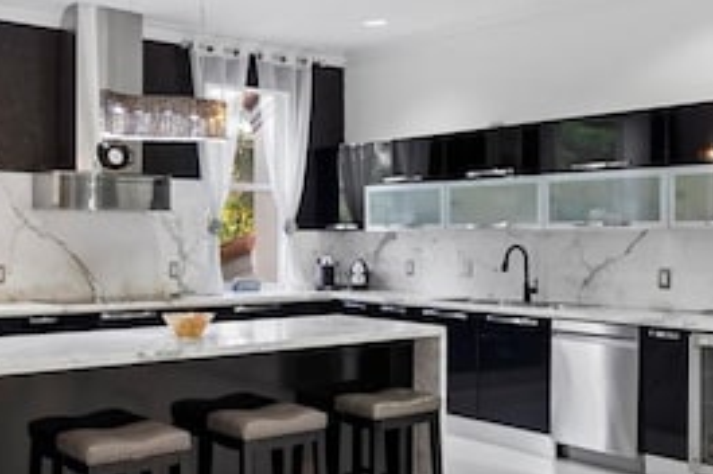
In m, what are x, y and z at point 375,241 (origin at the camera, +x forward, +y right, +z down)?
(7.76, 0.15, 0.03)

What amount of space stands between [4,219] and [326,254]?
274cm

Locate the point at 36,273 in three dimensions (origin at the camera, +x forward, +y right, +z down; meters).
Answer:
(6.24, -2.14, 0.24)

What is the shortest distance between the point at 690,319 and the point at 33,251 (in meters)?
4.12

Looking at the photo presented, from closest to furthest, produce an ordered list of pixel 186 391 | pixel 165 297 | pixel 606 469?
pixel 186 391, pixel 606 469, pixel 165 297

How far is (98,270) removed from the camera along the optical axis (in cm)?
652

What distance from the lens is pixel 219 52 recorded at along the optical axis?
7094 millimetres

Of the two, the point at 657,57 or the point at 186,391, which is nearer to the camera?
the point at 186,391

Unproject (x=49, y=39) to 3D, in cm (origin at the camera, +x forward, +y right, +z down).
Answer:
(636, -209, -134)

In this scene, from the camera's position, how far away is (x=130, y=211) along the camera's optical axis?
6219 mm

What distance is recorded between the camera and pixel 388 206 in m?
7.19

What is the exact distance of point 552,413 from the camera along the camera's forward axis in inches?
222

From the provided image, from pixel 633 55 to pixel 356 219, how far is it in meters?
2.48

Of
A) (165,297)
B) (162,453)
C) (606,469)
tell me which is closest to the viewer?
(162,453)

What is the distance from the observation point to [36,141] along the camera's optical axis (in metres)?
6.29

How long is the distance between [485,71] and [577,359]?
7.79ft

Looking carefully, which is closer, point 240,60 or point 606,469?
point 606,469

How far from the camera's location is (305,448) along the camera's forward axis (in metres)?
4.48

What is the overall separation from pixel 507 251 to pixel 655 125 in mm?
1592

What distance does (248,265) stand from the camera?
7711mm

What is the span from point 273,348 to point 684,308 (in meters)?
2.88

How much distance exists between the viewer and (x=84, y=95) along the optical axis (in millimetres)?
6059

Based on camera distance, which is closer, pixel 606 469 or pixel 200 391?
pixel 200 391
